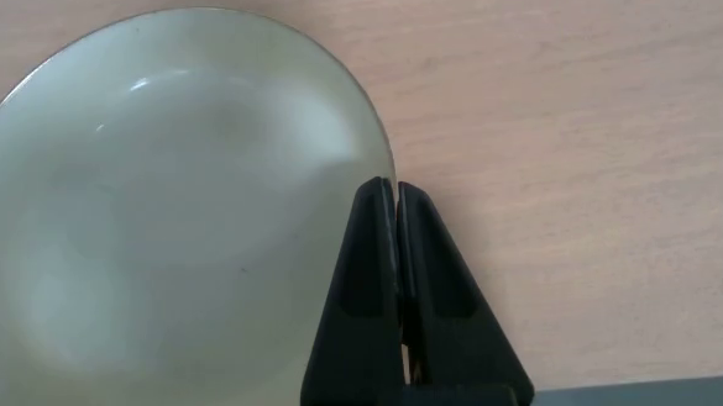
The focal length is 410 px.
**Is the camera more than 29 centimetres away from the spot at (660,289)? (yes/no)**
No

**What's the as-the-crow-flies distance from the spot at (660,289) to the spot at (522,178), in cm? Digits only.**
6.1

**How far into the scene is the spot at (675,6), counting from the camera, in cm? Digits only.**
14.7

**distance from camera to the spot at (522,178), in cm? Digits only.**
14.5

